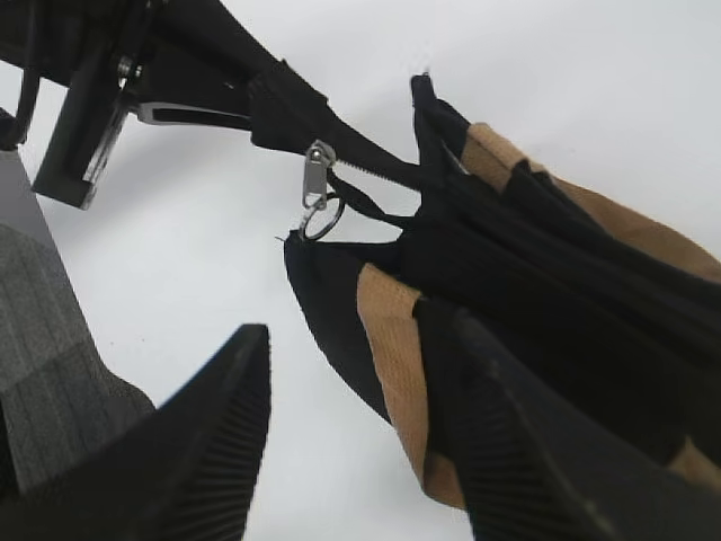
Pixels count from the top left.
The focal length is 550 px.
What's the distance from my viewpoint to point (584, 143) (meters)? Answer in a sentence.
=> The camera is 0.414 m from point (584, 143).
Distance from point (584, 143) to point (683, 79) (meters)? Tell me briefly.
=> Straight line: 0.087 m.
Tell me the distance between the camera and point (581, 151). I need it in meters. Tell me briefly.
=> 0.413 m.
Quick one: point (194, 420) or point (139, 348), which is farther out from the camera? Tell me briefly.
=> Point (139, 348).
Between point (251, 239) and point (41, 134), which is further from where the shot was taken? Answer in a sentence.
=> The farther one is point (41, 134).
